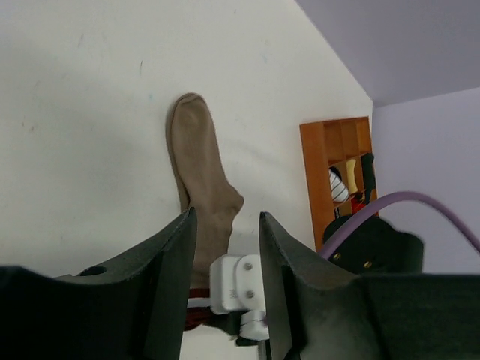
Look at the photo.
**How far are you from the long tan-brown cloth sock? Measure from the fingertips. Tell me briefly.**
About 25.2 cm from the long tan-brown cloth sock.

